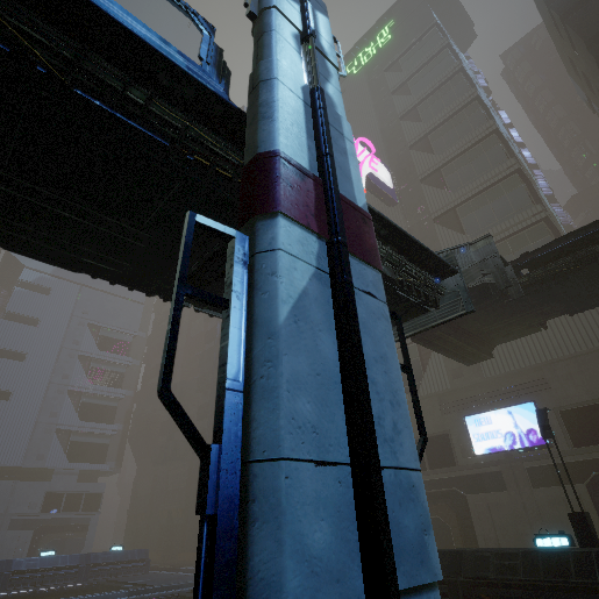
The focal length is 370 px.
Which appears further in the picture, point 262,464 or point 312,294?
point 312,294

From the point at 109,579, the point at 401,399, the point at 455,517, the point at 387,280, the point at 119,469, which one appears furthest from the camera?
the point at 119,469

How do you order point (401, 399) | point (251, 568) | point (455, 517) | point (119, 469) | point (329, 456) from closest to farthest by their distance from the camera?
point (251, 568)
point (329, 456)
point (401, 399)
point (455, 517)
point (119, 469)

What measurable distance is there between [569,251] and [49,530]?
68674mm

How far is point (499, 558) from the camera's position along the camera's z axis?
1417 cm

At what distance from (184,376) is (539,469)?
56335 millimetres

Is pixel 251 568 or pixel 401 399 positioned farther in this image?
pixel 401 399

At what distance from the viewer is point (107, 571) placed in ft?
116

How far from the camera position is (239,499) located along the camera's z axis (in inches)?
112

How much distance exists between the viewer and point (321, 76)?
7232mm

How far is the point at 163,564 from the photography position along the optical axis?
157ft

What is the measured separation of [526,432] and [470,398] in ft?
22.0

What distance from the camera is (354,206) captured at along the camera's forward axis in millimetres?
5532

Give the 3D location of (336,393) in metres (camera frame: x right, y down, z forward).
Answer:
(0.36, 0.88, 3.60)

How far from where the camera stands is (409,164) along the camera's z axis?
43.7 metres

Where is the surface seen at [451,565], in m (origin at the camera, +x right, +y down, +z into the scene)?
(5.94, 10.28, 15.19)

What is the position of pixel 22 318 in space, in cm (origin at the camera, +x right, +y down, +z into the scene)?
(-4505, 279, 6105)

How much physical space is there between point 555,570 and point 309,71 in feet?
54.5

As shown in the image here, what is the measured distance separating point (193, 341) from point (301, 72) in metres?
67.7

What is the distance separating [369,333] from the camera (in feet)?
14.5

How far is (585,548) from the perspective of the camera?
13.3 m

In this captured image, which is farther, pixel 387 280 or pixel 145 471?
pixel 145 471

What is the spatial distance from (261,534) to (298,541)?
26cm
